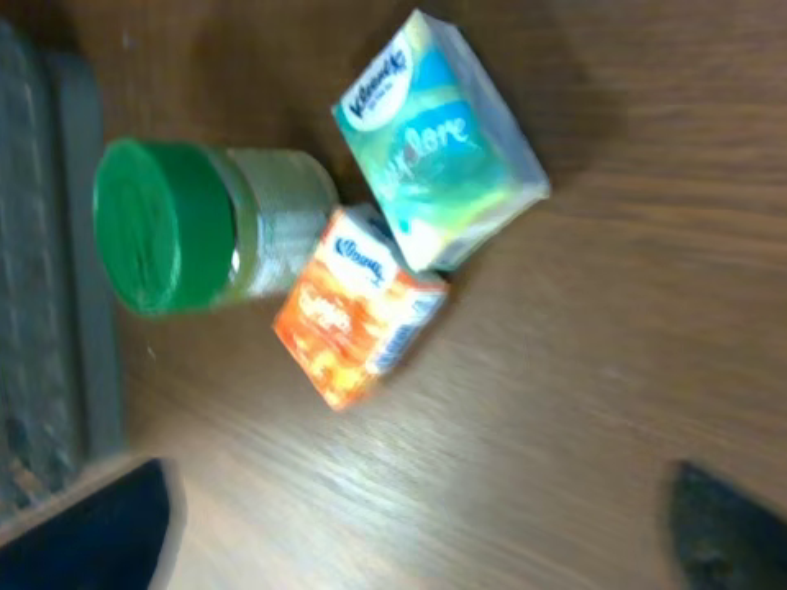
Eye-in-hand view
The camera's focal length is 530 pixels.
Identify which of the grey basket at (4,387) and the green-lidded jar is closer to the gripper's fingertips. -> green-lidded jar
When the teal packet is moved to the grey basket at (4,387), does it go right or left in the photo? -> left
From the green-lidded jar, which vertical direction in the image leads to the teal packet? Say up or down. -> up
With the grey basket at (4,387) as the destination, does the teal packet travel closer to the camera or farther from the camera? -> farther
